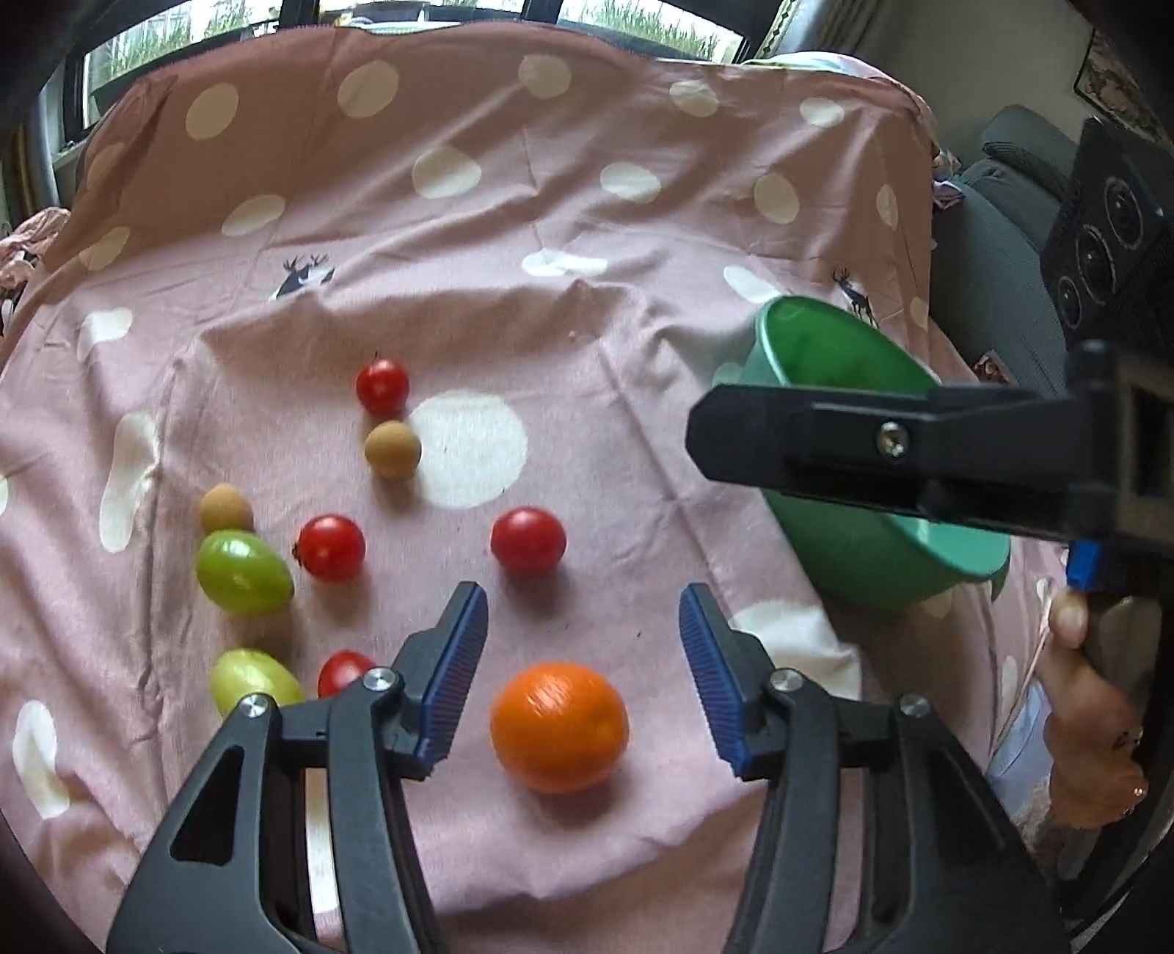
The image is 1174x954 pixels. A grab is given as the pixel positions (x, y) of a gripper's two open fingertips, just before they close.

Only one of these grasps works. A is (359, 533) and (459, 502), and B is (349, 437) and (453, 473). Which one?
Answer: B

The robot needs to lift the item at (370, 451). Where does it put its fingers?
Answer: [[347, 472], [444, 452]]

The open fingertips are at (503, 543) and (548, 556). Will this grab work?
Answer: No

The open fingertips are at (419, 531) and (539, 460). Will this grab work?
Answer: No

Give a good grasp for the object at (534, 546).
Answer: [[467, 534], [584, 565]]

